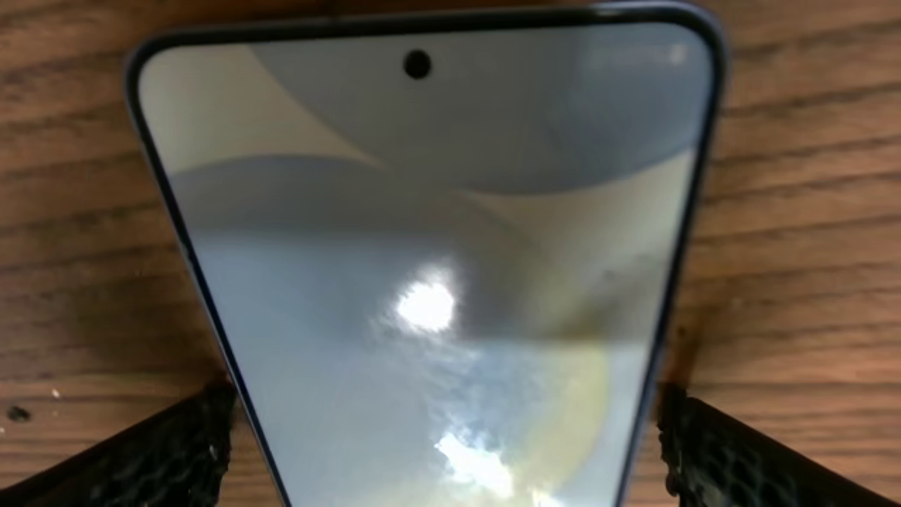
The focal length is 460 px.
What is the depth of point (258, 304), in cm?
7.5
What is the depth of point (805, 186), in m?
0.07
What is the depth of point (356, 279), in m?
0.07
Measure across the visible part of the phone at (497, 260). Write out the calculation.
Physical span ≈ 7.6 cm
Edges: (196, 279), (682, 250)
Span in the image = √((682 − 196)² + (279 − 250)²) = 487 px
